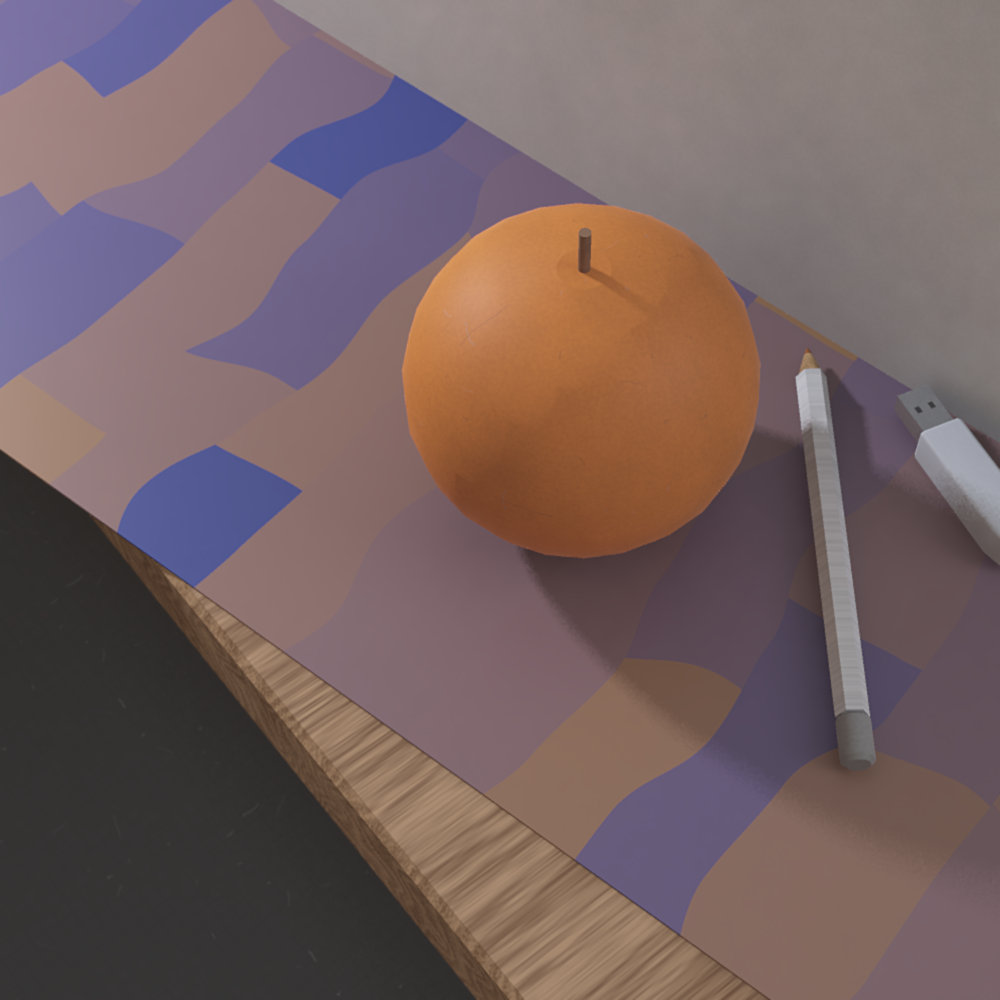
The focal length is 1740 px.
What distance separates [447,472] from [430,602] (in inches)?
1.50

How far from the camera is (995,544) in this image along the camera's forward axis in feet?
1.244

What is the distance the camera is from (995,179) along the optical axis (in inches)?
13.85

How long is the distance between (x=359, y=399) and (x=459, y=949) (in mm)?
135

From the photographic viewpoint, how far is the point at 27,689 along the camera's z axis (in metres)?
1.331

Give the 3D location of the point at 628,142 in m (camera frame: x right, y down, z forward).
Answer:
(0.032, -0.088, 0.427)

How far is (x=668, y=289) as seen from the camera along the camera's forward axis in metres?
0.343

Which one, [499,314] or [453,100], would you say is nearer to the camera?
[499,314]

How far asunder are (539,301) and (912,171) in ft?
0.293

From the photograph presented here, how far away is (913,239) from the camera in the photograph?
37.9 centimetres

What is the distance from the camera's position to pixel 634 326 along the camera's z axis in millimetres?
337

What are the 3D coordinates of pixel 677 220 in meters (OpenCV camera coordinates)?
(0.044, -0.070, 0.434)

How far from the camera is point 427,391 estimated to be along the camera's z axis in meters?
0.351

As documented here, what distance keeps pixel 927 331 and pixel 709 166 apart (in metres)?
0.065

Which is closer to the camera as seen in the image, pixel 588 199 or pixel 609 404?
pixel 609 404

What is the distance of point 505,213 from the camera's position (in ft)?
1.471

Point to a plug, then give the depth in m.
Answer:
(955, 465), 0.387 m

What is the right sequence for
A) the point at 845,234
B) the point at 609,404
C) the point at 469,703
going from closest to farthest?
the point at 609,404 < the point at 469,703 < the point at 845,234
